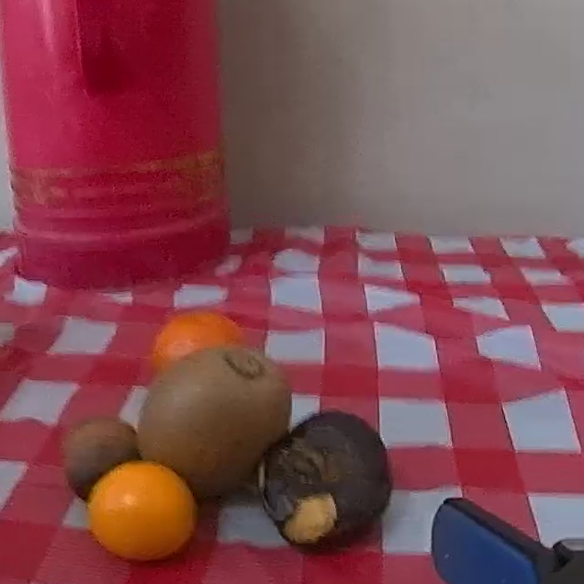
Between the orange at x=143, y=507 and the dark brown fruit at x=327, y=478, the bigger one in real life is the dark brown fruit.
To get the orange at x=143, y=507 to the position of the kiwi at x=215, y=408, move it in camera terms 1 in right, 1 in up and 1 in forward.
direction to move the dark brown fruit at x=327, y=478 to reach the kiwi, left or right: left
